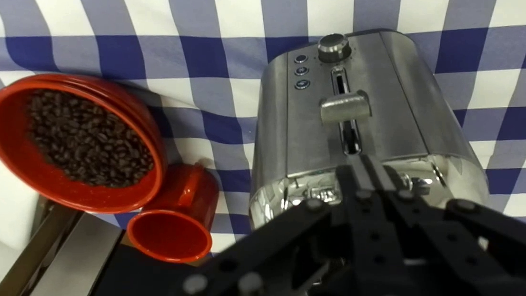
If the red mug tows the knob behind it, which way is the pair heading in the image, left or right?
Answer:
left
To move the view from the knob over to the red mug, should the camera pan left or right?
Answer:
left
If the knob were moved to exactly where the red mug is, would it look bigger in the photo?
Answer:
no
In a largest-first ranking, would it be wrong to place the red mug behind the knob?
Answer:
yes
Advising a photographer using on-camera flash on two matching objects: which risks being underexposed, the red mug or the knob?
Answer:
the red mug
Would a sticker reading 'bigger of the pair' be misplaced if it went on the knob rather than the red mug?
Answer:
yes
